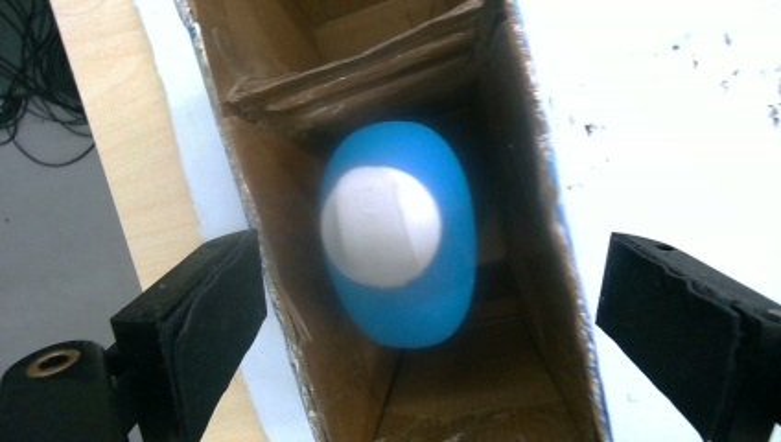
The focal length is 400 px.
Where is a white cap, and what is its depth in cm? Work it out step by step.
Position in the image: (396, 229)
Endpoints: (322, 212), (438, 241)
Span in the image = sqrt((438 - 322)^2 + (241 - 212)^2) = 120 px
Actual span: about 3.2 cm
Distance = focal length * actual span / span in the image = 400 * 3.2 / 120 = 10.7 cm
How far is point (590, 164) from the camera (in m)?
0.28
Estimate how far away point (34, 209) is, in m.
1.13
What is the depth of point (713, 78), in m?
0.27
